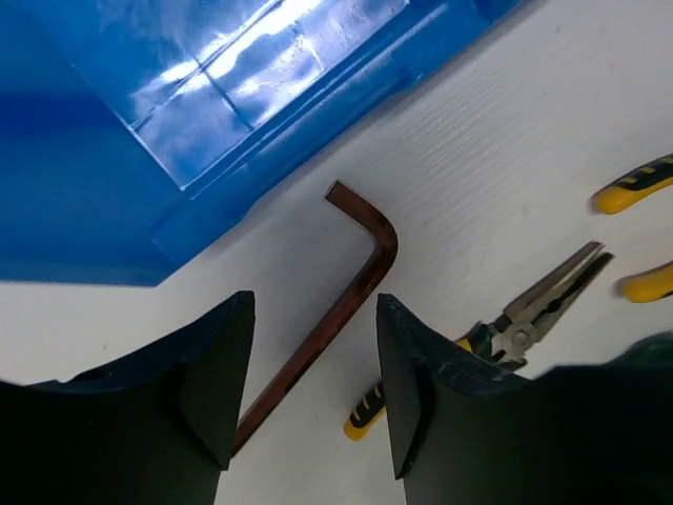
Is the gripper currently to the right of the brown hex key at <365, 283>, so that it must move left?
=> No.
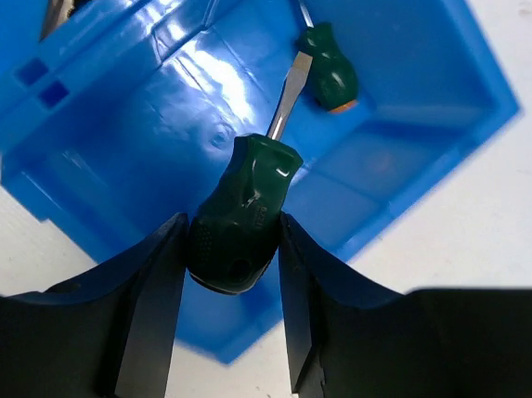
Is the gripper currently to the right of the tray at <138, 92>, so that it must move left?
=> Yes.
